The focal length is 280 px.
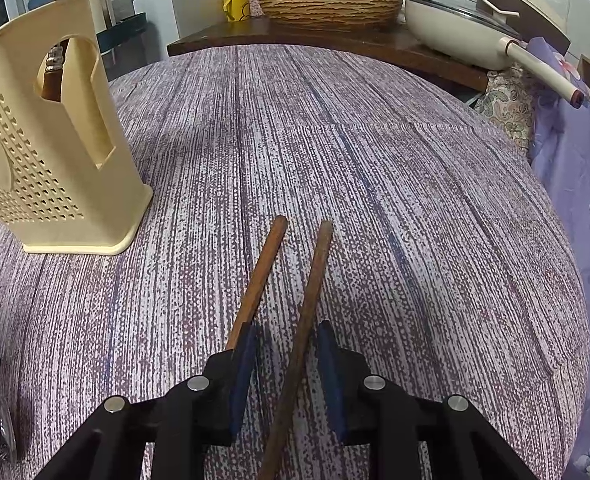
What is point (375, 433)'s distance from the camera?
0.186 feet

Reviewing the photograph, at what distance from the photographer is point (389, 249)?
6.13 inches

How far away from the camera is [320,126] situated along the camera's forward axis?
0.231m

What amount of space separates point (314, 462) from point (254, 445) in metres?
0.027

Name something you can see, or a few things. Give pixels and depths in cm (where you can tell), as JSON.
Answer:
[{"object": "round table", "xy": [376, 146], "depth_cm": 21.8}, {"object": "cream heart-pierced utensil holder", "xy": [32, 156]}, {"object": "brown-handled utensil", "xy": [53, 77]}]

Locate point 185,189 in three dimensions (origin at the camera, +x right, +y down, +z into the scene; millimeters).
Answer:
(-78, -37, 189)

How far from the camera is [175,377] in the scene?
0.371 ft

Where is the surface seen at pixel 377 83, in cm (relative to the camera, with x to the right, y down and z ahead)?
(10.6, -20.0, 30.9)

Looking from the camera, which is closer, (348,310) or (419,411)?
(419,411)

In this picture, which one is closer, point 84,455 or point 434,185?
point 84,455

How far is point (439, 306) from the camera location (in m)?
0.133

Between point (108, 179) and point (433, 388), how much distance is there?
0.675 feet

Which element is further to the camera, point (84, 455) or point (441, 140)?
point (441, 140)

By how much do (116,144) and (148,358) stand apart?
4.93 inches

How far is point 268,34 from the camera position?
507mm

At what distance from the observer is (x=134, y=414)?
0.197 ft

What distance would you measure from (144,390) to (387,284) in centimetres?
13.5

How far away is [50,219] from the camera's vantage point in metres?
0.131
